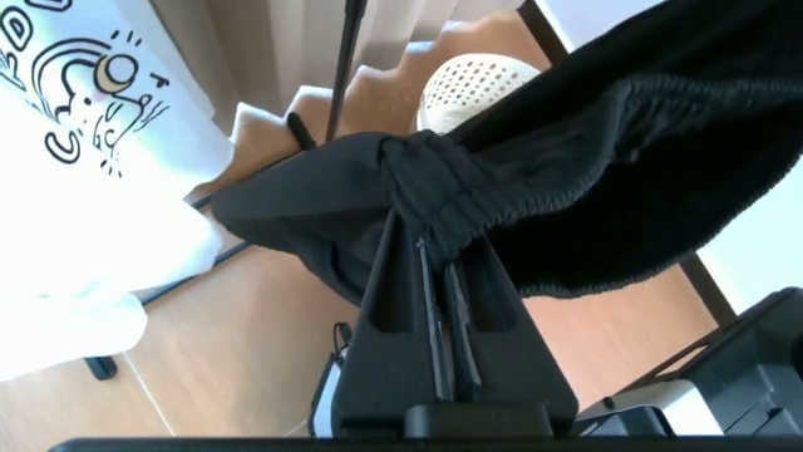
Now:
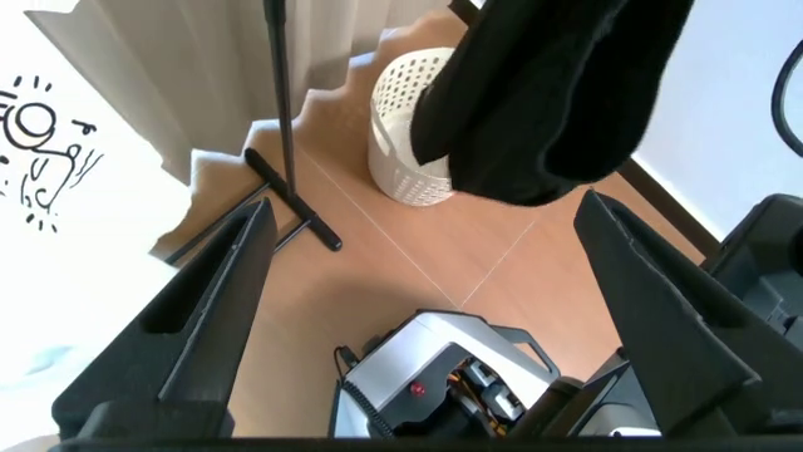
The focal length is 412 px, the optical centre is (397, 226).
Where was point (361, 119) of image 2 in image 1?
[407, 107]
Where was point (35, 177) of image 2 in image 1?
[108, 119]
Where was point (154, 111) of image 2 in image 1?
[214, 62]
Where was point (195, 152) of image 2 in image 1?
[241, 106]
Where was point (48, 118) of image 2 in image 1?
[131, 69]
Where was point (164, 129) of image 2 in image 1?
[219, 81]
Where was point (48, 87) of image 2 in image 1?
[138, 42]
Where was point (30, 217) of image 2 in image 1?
[104, 163]
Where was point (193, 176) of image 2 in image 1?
[235, 129]
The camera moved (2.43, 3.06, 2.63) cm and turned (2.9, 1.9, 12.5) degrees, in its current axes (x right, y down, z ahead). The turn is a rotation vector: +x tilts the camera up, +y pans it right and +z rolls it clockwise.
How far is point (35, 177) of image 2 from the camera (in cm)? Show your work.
In image 1: (108, 119)
Lens distortion: small
Corrected for the turn = (108, 119) rotated by (-2.9, -1.9, -12.5) degrees = (75, 206)
Parallax in x = 75 - 35 = 40 px
Pixels from centre = 75 - 397 = -322 px
Depth = (focal length · move right - pixels from centre · move ahead) / parallax = (412 · 2.43 - (-322) · 2.63) / 40 = (1001.16 - (-846.86)) / 40 = 1848.02 / 40 = 46.2 cm
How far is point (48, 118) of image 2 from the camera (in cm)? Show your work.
In image 1: (131, 69)
Lens distortion: small
Corrected for the turn = (131, 69) rotated by (-2.9, -1.9, -12.5) degrees = (89, 152)
Parallax in x = 89 - 48 = 41 px
Pixels from centre = 89 - 397 = -308 px
Depth = (focal length · move right - pixels from centre · move ahead) / parallax = (412 · 2.43 - (-308) · 2.63) / 41 = (1001.16 - (-810.04)) / 41 = 1811.2 / 41 = 44.2 cm
